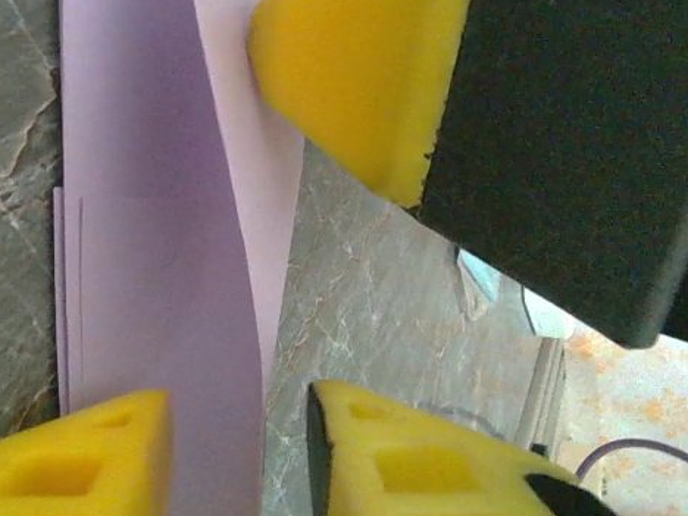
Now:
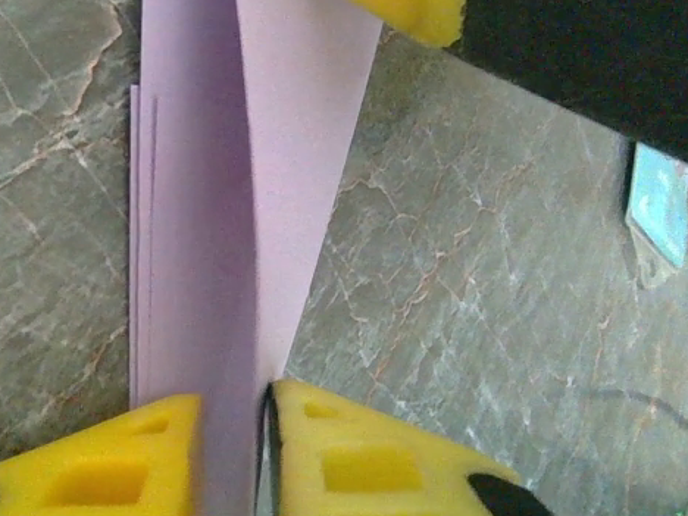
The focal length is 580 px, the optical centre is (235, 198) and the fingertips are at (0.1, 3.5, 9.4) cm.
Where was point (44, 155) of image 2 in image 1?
out of view
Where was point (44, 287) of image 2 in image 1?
out of view
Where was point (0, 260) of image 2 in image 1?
out of view
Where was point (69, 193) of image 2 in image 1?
[1, 255]
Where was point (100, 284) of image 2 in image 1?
[27, 345]
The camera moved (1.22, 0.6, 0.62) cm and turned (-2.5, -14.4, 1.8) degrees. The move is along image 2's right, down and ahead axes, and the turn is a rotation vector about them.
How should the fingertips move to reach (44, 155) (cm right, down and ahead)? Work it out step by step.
In image 1: out of view, so can't triangulate
Estimated depth ≈ 8.2 cm
Right of the camera = (x - centre x) * depth / focal length = (44 - 235) * 8.2 / 580 = -2.7 cm
Down from the camera = (y - centre y) * depth / focal length = (155 - 198) * 8.2 / 580 = -0.6 cm
From the fingertips = (right, down, depth) - fingertips = (-2.7, -0.6, 8.2) - (0.1, 3.5, 9.4) = (-2.8, -4.1, -1.2) cm
Between the fingers? no
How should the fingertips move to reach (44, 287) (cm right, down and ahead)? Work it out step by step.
In image 1: out of view, so can't triangulate
Estimated depth ≈ 8.2 cm
Right of the camera = (x - centre x) * depth / focal length = (44 - 235) * 8.2 / 580 = -2.7 cm
Down from the camera = (y - centre y) * depth / focal length = (287 - 198) * 8.2 / 580 = 1.3 cm
From the fingertips = (right, down, depth) - fingertips = (-2.7, 1.3, 8.2) - (0.1, 3.5, 9.4) = (-2.8, -2.2, -1.2) cm
Between the fingers? no
